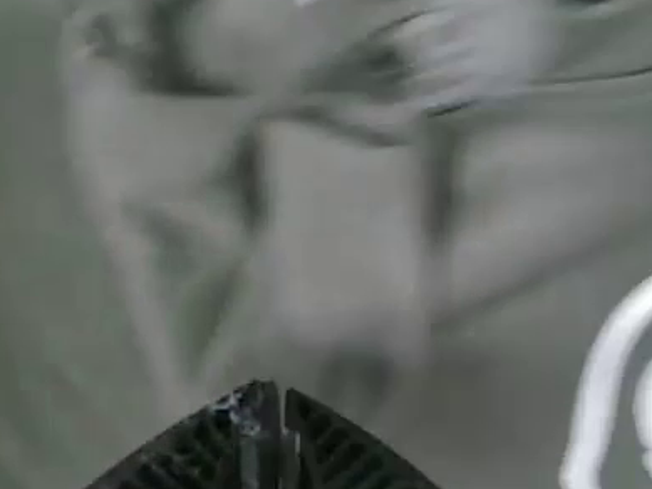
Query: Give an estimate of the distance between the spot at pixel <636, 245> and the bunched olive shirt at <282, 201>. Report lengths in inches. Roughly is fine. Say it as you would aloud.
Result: Three inches.
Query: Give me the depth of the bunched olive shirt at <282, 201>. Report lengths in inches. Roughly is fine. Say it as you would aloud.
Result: Six inches.
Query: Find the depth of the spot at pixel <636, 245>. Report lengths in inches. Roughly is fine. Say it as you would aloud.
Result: Six inches.
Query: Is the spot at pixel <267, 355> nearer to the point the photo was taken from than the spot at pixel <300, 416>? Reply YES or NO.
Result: NO.
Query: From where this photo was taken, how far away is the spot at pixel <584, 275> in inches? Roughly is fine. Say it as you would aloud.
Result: Six inches.
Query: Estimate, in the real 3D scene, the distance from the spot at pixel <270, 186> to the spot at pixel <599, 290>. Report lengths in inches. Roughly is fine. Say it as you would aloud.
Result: Three inches.
